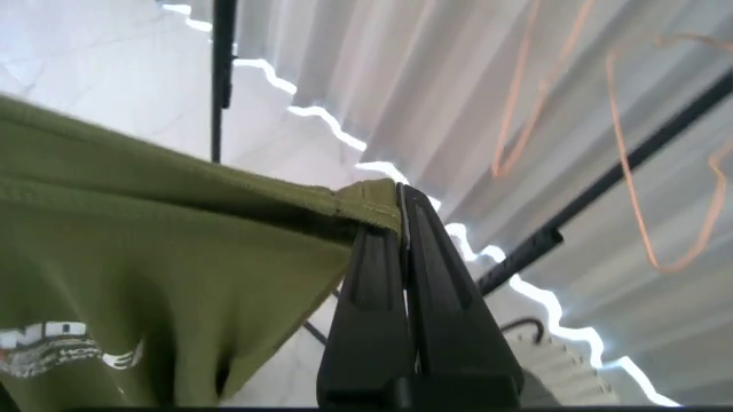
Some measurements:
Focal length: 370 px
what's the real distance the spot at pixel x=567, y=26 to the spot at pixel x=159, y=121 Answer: approximately 1.372 metres
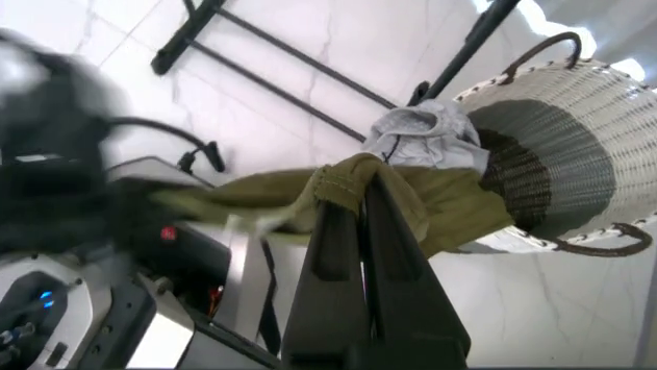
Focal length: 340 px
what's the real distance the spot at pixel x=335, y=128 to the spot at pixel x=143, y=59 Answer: approximately 0.616 metres
